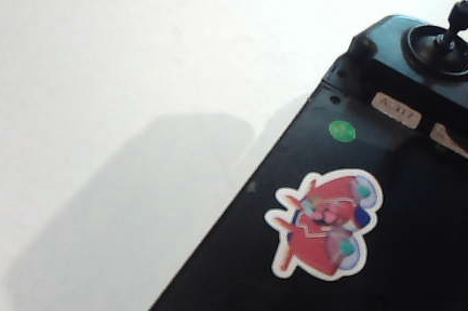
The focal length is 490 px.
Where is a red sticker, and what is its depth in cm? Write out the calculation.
Location: (324, 224)
Edge pixels: (268, 225), (375, 225)
Apparent span = 375 - 268 = 107 px
Physical span ≈ 3.5 cm
Depth = focal length · physical span / apparent span = 490 · 3.5 / 107 = 16.0 cm
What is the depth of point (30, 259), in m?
0.15
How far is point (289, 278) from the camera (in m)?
0.14
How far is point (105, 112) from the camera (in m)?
0.18
